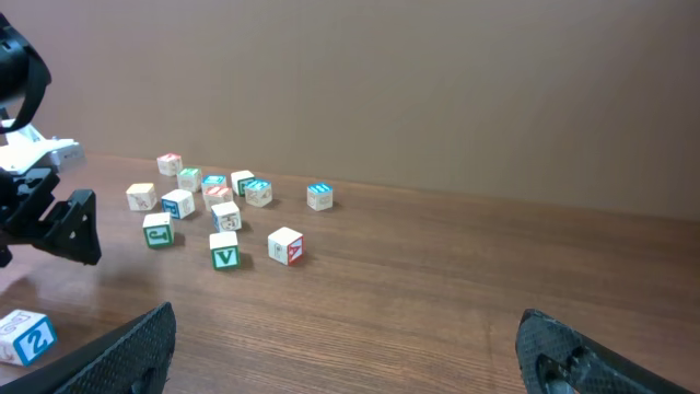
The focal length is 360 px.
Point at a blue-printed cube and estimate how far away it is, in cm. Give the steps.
Position in the image: (27, 334)
Opposite edges: (28, 311), (28, 364)
Size in the image = 364 − 311 = 53 px
Actual size ≈ 4.1 cm
Distance from the camera = focal length × actual size / size in the image = 360 × 4.1 / 53 = 27.8 cm
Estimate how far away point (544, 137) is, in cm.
53.4
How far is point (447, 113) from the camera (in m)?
0.548
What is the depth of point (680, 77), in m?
0.467
